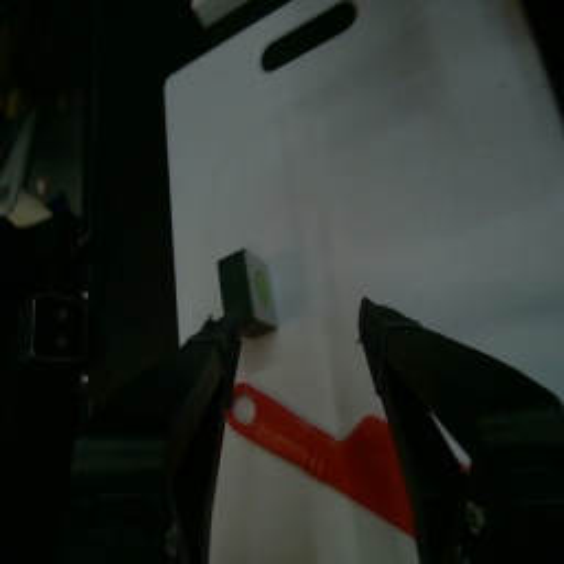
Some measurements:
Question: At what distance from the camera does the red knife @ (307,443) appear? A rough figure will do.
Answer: Approximately 8 inches.

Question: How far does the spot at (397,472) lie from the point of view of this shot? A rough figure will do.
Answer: Approximately 7 inches.

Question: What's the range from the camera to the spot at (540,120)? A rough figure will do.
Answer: Approximately 8 inches.

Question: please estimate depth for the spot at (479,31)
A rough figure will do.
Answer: Approximately 8 inches.

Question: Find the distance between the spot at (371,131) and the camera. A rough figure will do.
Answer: Approximately 9 inches.

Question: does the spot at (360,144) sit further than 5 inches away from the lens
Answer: Yes.

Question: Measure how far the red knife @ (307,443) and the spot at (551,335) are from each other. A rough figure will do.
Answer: Approximately 5 inches.

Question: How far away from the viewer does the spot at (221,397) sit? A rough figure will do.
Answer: Approximately 5 inches.

